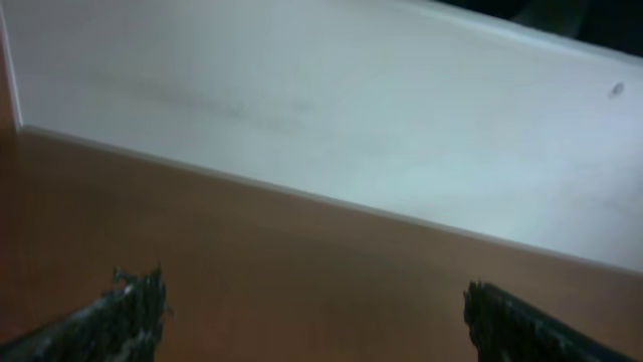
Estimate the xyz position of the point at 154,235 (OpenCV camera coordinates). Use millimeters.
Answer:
(-226, 73, 438)

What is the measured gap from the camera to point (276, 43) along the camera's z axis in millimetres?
553

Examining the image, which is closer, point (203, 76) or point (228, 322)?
point (228, 322)

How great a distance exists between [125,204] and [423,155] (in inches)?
20.17

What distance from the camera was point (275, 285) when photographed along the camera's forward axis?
1.345 ft

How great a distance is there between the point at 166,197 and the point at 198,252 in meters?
0.15

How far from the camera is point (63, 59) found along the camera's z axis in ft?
1.89

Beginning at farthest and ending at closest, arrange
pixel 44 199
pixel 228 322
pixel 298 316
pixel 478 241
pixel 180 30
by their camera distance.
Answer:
pixel 478 241 > pixel 180 30 > pixel 44 199 > pixel 298 316 > pixel 228 322

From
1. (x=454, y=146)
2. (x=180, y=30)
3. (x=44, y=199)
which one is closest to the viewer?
(x=44, y=199)

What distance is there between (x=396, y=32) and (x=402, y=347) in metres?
0.47

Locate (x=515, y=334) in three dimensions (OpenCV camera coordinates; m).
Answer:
(0.046, 0.036, 0.076)

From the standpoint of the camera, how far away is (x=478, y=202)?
65.6 cm

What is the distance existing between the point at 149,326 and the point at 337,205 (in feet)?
1.87

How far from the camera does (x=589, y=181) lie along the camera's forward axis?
62.9cm

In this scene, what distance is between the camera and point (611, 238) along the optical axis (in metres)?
0.68

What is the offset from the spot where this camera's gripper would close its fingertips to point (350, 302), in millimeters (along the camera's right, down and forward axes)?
(37, 121, 321)

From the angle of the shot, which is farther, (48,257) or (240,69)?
(240,69)

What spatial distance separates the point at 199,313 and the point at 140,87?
0.44 meters

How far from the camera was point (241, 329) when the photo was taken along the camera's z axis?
0.34 metres

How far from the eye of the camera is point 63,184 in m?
0.49

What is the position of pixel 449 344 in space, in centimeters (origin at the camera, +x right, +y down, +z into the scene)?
(15.4, 19.7, 39.1)

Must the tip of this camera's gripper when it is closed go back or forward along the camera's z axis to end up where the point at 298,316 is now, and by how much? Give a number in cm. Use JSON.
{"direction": "forward", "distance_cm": 27.9}

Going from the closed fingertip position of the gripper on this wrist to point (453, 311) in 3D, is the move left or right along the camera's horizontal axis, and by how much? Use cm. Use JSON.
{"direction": "right", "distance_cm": 18.3}

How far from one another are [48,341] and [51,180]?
56.2cm

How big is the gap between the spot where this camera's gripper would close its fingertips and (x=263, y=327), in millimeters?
288

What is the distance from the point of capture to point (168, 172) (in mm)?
602
